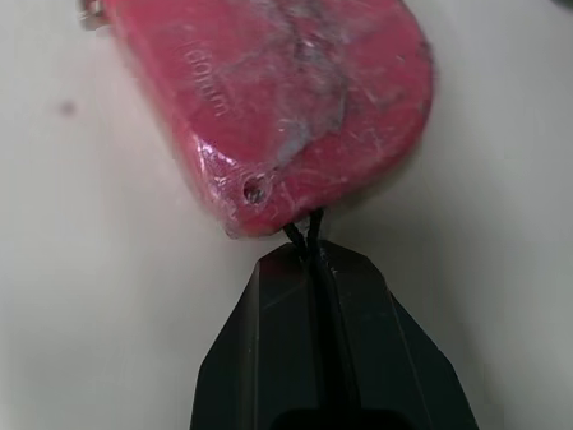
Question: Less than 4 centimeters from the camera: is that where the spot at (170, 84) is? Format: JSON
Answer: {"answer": false}

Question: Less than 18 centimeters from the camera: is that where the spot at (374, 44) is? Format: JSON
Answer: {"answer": true}

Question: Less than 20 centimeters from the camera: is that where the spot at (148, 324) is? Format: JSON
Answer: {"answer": true}

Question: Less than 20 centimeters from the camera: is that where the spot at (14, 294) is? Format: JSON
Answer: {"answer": true}

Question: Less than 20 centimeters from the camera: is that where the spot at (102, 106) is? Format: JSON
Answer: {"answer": true}

